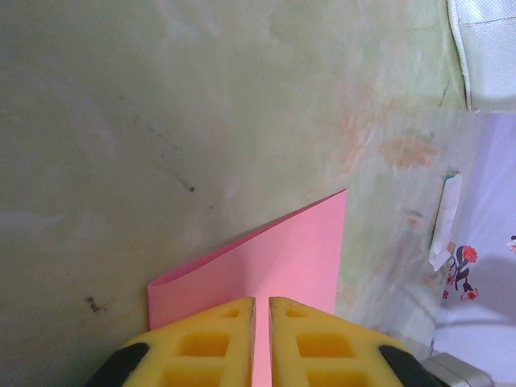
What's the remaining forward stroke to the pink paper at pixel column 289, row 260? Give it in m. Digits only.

0.020

